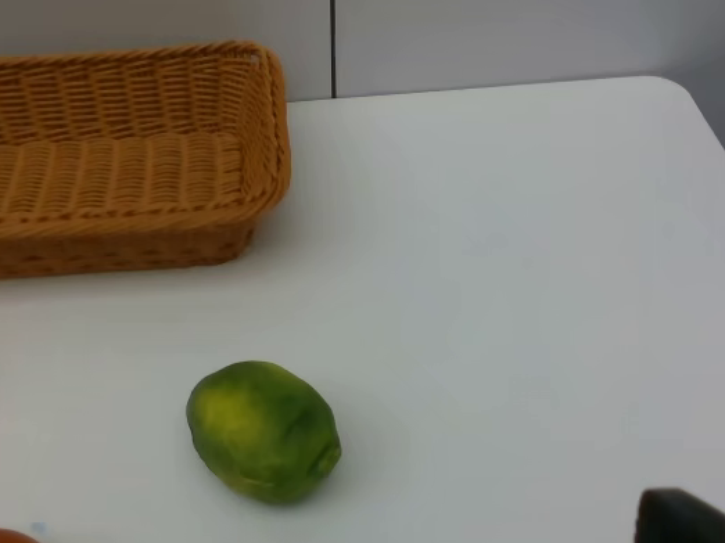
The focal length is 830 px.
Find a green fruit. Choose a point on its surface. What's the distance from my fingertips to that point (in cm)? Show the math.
Where the fingertips would meet: at (313, 542), depth ≈ 12.0 cm
Green fruit: at (264, 430), depth ≈ 38.6 cm
Forward = object depth - fingertip depth = 38.6 - 12.0 = 26.6 cm
Right of the fingertips ≈ -1.3 cm
Down from the fingertips ≈ 1.6 cm
Total distance = √(forward² + right² + down²) = √(26.6² + (-1.3)² + 1.6²) = 26.7 cm
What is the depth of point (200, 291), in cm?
52.9
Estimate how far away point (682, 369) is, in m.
0.461
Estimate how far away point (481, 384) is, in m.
0.463
